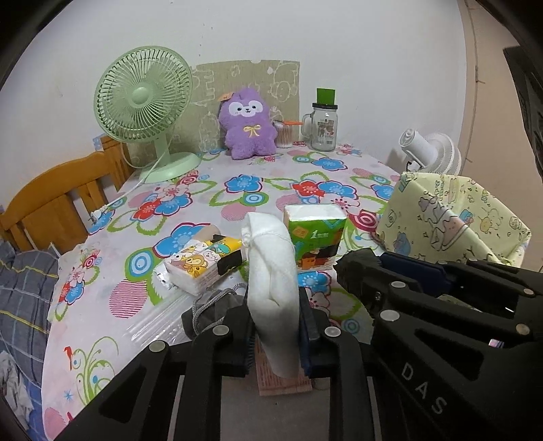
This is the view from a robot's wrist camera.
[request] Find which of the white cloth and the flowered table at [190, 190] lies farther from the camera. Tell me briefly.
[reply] The flowered table is farther.
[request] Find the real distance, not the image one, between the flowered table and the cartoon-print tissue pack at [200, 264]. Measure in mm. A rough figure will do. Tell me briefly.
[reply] 262 millimeters
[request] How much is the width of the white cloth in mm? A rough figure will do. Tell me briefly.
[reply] That'd be about 21 millimeters.
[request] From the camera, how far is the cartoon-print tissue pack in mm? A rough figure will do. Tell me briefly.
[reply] Close to 178 millimeters.
